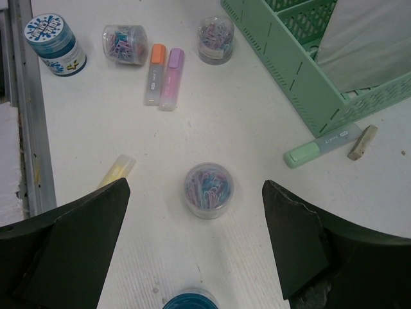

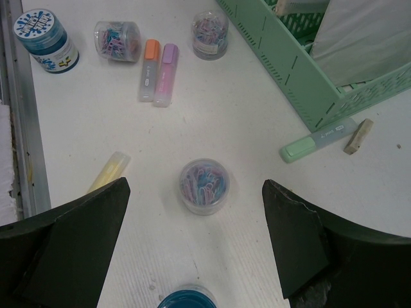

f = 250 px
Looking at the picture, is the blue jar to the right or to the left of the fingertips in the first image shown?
left
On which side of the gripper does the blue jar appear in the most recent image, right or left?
left
